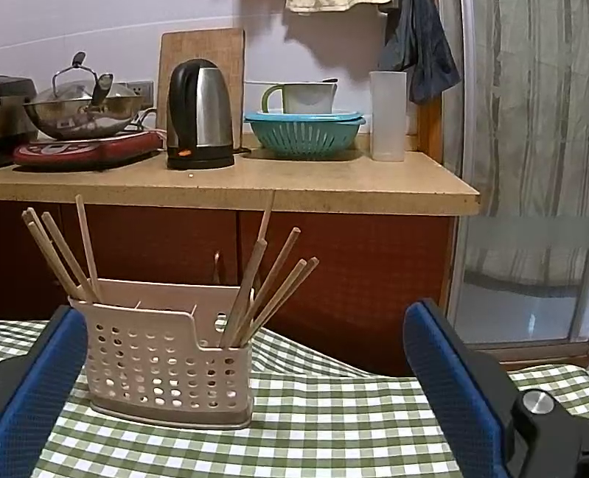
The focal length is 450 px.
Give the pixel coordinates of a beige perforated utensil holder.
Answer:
[166, 370]

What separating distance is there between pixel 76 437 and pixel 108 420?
4.5 cm

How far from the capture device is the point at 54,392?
0.292 feet

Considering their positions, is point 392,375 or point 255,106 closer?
point 392,375

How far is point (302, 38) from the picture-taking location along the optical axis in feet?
3.90

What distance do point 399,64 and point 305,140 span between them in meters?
0.35

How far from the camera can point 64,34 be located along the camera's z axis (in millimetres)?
1231

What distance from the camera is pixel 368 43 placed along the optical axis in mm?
1173

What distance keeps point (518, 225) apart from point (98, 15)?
5.358 ft

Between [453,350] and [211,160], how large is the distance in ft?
2.85

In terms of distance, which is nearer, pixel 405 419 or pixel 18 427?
pixel 18 427

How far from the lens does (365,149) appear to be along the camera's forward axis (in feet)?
3.95

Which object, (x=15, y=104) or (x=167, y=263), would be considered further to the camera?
(x=15, y=104)

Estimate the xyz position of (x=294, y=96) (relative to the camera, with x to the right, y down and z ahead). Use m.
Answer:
(0.004, -0.342, 1.056)

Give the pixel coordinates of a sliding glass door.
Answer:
(557, 165)

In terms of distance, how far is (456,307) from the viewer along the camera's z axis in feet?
5.31

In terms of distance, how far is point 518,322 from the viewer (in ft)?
5.38

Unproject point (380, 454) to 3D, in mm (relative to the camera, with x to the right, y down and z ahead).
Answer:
(90, 219, 417)

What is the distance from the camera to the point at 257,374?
0.55m
